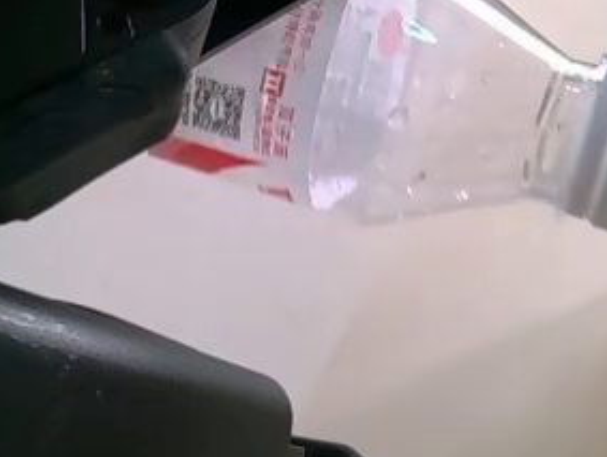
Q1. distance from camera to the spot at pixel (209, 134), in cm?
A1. ~16.8 cm

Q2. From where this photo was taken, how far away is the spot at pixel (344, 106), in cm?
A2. ~16.0 cm

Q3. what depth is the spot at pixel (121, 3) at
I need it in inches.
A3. ~3.0 in

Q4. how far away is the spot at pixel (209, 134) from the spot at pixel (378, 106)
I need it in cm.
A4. ~3.4 cm

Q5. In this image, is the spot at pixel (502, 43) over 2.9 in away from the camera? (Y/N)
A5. Y

